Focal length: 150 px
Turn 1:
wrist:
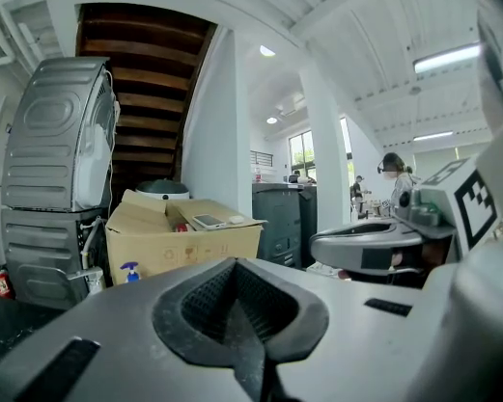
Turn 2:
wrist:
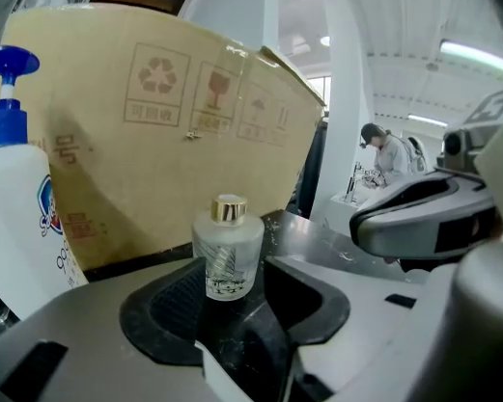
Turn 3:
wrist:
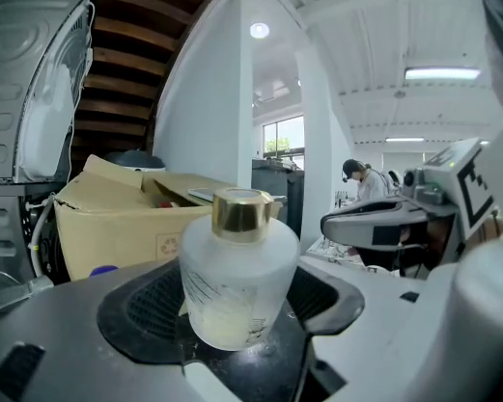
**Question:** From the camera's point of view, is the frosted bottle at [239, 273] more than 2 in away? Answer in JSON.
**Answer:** {"estimate": true}

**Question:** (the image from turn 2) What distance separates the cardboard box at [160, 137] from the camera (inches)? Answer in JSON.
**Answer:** {"estimate_in": 4.3}

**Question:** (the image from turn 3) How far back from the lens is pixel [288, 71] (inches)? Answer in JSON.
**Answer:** {"estimate_in": 130.5}

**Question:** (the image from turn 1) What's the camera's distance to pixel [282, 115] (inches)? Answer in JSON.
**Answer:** {"estimate_in": 214.6}

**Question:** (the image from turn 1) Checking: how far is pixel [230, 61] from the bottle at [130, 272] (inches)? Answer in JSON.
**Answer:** {"estimate_in": 53.8}

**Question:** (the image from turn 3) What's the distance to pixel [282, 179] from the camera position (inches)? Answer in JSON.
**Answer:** {"estimate_in": 44.6}

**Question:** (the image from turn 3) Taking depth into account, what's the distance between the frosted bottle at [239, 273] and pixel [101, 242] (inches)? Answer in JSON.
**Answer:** {"estimate_in": 8.4}

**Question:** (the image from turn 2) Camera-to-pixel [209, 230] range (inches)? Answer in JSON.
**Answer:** {"estimate_in": 4.4}

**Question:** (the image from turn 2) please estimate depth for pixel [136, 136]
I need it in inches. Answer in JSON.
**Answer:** {"estimate_in": 3.7}

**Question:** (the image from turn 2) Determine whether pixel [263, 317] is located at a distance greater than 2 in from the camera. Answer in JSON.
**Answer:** {"estimate": true}

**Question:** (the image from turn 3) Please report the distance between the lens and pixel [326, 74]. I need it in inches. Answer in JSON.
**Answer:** {"estimate_in": 43.9}

